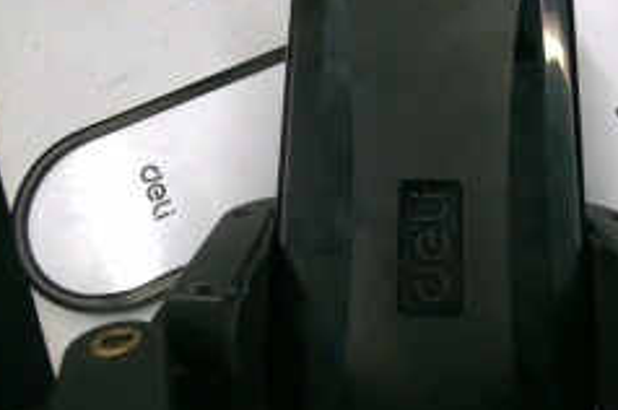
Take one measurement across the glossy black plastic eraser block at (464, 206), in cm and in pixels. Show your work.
Actual span ~ 4.1 cm
Endpoints: (281, 206), (580, 206)
Span in the image = 580 - 281 = 299 px
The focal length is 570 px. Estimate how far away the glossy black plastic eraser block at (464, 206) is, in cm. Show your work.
Depth = focal length * actual span / span in the image = 570 * 4.1 / 299 = 7.8 cm
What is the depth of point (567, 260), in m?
0.075
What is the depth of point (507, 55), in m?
0.082
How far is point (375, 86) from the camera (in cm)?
8.2
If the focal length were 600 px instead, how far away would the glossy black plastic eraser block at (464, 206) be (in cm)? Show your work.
Depth = focal length * actual span / span in the image = 600 * 4.1 / 299 = 8.2 cm
